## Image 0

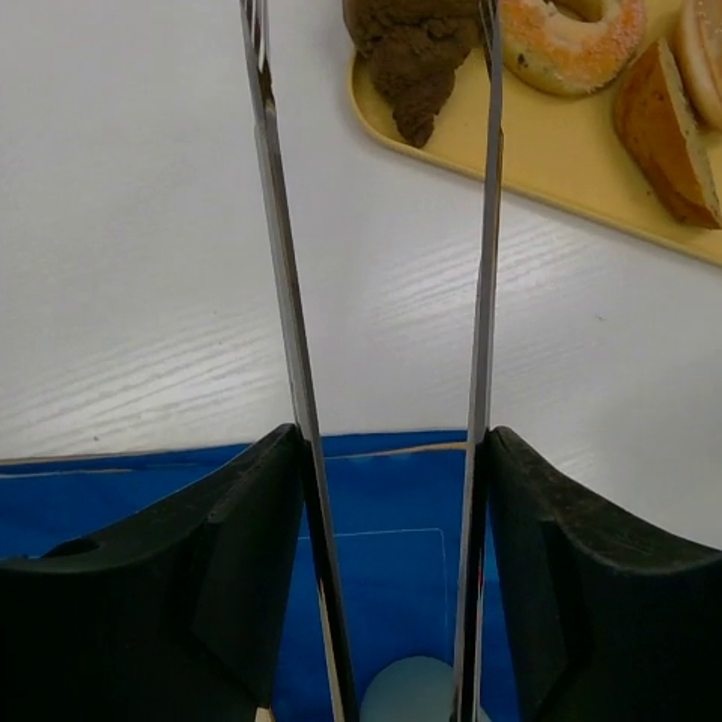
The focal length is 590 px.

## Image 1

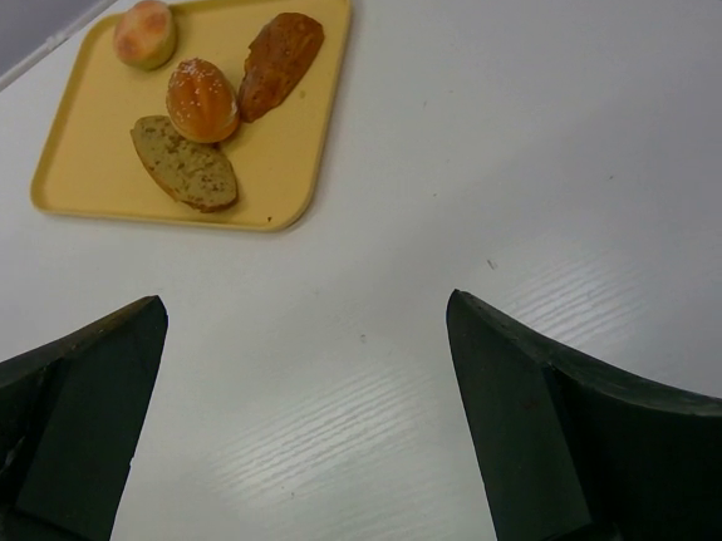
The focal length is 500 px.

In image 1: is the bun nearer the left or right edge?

left

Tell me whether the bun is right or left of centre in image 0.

right

